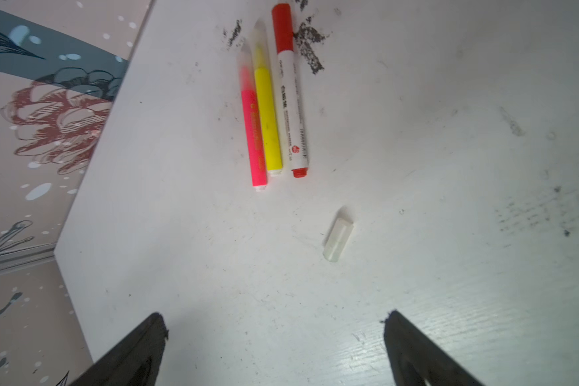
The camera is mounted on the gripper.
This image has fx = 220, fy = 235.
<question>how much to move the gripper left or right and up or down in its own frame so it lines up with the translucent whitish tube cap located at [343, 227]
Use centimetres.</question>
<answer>5.9 centimetres right, 2.2 centimetres down</answer>
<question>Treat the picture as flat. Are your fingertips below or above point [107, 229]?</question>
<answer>Below</answer>
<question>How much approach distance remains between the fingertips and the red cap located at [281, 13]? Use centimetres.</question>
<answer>About 18.4 centimetres</answer>
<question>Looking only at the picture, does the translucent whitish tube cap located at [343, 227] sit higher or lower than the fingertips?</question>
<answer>Higher</answer>
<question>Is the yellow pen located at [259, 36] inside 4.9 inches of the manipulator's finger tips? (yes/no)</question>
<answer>No</answer>
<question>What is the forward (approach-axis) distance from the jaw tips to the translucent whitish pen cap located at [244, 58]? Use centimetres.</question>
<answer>About 21.3 centimetres</answer>
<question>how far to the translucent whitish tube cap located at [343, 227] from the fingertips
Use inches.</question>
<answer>About 4.7 inches</answer>
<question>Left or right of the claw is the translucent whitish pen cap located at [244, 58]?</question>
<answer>Left</answer>
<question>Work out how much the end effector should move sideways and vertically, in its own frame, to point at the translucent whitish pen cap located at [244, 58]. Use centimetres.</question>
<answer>3.5 centimetres left, 10.4 centimetres up</answer>
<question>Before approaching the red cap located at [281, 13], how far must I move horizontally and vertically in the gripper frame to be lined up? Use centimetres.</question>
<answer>0.4 centimetres right, 13.6 centimetres up</answer>
